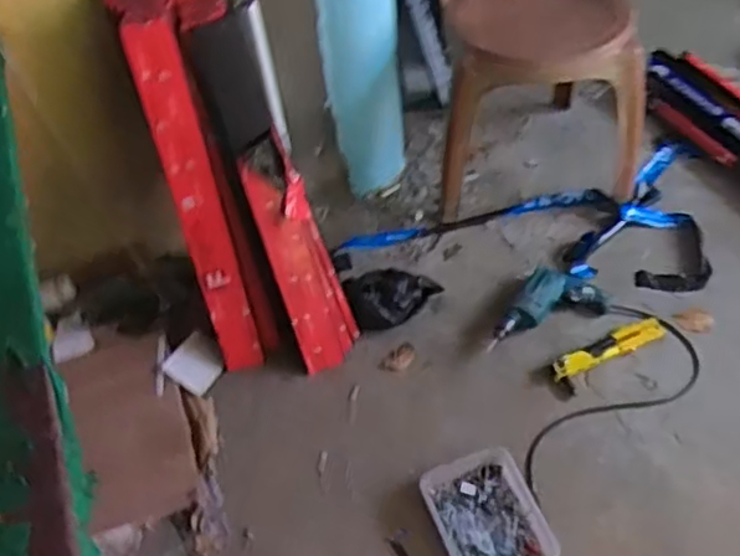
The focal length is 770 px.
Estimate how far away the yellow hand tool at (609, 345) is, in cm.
150.7
